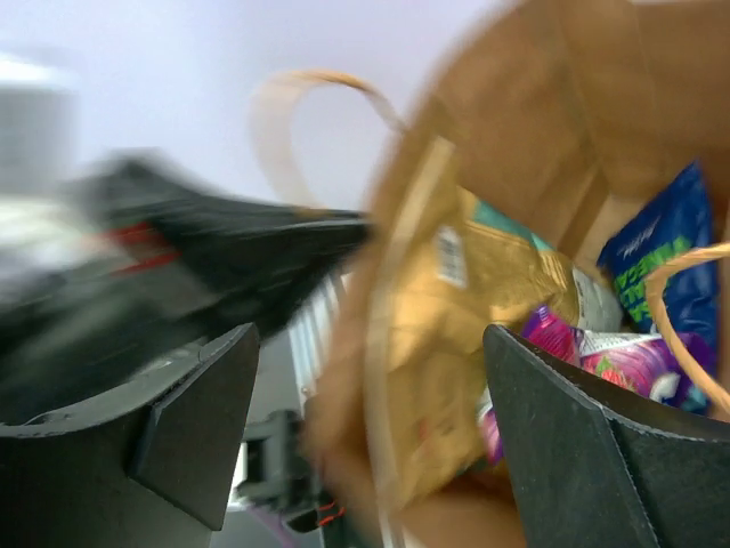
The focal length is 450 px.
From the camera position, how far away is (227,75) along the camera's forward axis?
16.23 inches

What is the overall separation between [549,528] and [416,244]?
0.644ft

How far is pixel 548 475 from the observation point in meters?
0.09

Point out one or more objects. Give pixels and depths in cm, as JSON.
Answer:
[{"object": "tan chips bag", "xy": [479, 297], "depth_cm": 30.1}]

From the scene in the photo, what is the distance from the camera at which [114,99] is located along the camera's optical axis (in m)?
0.40

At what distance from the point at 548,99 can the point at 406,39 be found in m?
0.17

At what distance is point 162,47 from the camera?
37.8cm

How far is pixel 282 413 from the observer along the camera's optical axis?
1.417ft

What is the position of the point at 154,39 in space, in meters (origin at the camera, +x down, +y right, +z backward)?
(-0.202, -0.184, -0.371)

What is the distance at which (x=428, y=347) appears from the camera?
271mm

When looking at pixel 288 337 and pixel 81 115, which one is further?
pixel 288 337

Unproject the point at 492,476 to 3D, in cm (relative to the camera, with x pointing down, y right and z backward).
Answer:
(12.4, 7.5, -28.4)

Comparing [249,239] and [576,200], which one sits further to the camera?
[576,200]

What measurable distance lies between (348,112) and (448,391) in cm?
32.1

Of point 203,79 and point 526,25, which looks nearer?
point 526,25

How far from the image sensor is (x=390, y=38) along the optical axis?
0.42m

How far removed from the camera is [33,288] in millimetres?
171

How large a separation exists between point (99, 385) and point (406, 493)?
166mm
